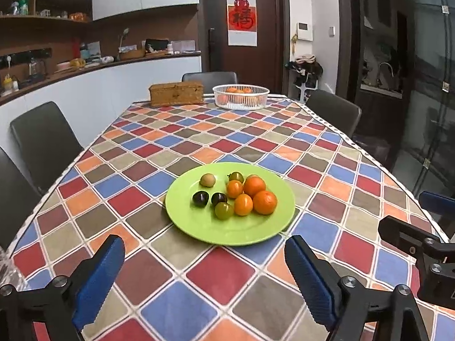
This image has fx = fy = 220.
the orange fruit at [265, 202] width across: 1.5 in
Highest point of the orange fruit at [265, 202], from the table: 1.5 in
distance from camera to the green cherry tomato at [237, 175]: 15.9 in
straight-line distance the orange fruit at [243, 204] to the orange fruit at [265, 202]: 1.3 in
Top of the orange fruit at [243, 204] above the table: 1.3 in
